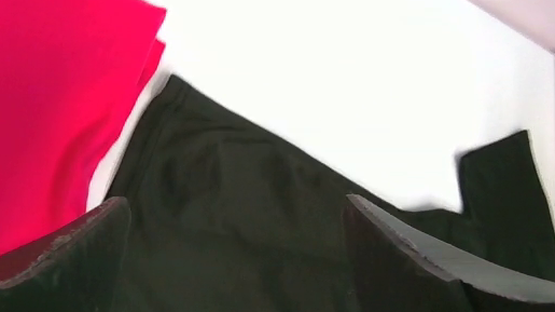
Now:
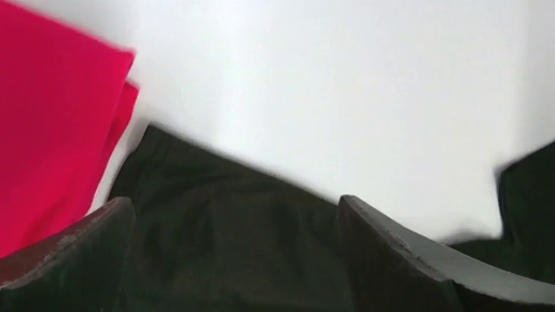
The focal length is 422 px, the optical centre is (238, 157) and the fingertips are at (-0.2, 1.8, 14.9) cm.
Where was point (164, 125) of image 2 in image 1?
[184, 75]
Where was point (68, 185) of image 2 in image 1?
[105, 111]
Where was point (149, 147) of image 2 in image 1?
[171, 92]
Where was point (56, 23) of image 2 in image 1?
out of view
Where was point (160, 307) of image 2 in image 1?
[171, 232]
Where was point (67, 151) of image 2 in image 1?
[106, 83]
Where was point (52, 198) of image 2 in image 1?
[91, 119]
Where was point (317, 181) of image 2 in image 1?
[307, 142]
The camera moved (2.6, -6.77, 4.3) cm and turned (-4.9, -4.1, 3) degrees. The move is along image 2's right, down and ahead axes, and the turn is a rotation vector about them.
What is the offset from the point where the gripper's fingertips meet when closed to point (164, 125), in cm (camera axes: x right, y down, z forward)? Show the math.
Same point in image 1: (184, 75)
Lens distortion: small
With the camera's turn undone = (184, 75) rotated by (4.9, 4.1, -3) degrees = (208, 40)
Disparity in y = 40 − 125 = -85 px
Pixels from centre = 40 − 157 = -117 px
Depth = (focal length × move down − pixels from centre × move ahead) / disparity = (422 × (-6.77) − (-117) × 4.3) / (-85) = (-2856.94 − (-503.1)) / (-85) = -2353.84 / (-85) = 27.7 cm
Right of the camera = (x − centre x) × depth / focal length = (164 − 238) × 27.7 / 422 = -4.9 cm
Down from the camera = (y − centre y) × depth / focal length = (125 − 157) × 27.7 / 422 = -2.1 cm
Offset = (right, down, depth) − fingertips = (-4.9, -2.1, 27.7) − (-0.2, 1.8, 14.9) = (-4.7, -3.9, 12.8) cm
If I closed now, would that point be between the fingertips? no
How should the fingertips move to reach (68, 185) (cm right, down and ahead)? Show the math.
Same point in image 1: (105, 111)
Lens distortion: small
With the camera's turn undone = (105, 111) rotated by (4.9, 4.1, -3) degrees = (133, 82)
Disparity in y = 82 − 185 = -103 px
Pixels from centre = 82 − 157 = -75 px
Depth = (focal length × move down − pixels from centre × move ahead) / disparity = (422 × (-6.77) − (-75) × 4.3) / (-103) = (-2856.94 − (-322.5)) / (-103) = -2534.44 / (-103) = 24.6 cm
Right of the camera = (x − centre x) × depth / focal length = (68 − 238) × 24.6 / 422 = -9.9 cm
Down from the camera = (y − centre y) × depth / focal length = (185 − 157) × 24.6 / 422 = 1.6 cm
Offset = (right, down, depth) − fingertips = (-9.9, 1.6, 24.6) − (-0.2, 1.8, 14.9) = (-9.7, -0.2, 9.7) cm
If I closed now, would that point be between the fingertips? no
